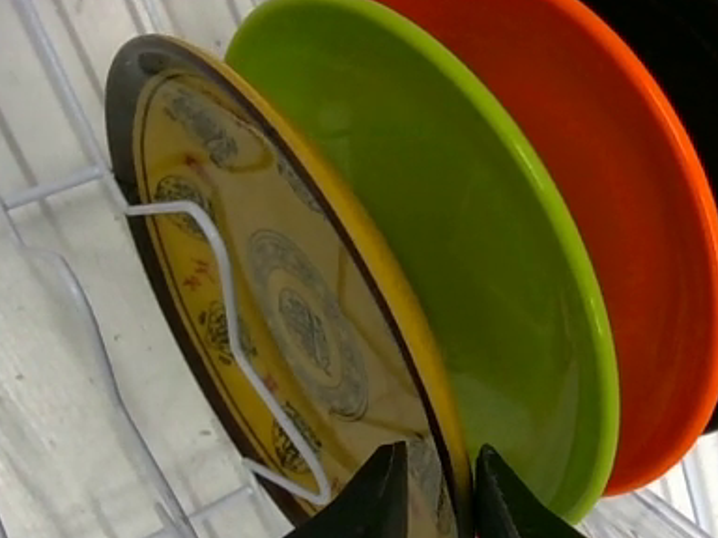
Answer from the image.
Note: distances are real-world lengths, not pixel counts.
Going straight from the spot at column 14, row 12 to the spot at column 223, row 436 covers 0.145 m.
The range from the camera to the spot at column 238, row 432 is 0.243 m.
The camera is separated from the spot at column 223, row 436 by 0.260 m.
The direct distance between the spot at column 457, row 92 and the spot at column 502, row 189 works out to 0.019 m.
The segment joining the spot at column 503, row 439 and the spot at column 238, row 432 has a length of 0.109 m.
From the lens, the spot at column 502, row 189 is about 0.137 m away.
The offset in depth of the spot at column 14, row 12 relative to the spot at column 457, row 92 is 0.096 m.
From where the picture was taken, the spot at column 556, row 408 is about 0.147 m away.
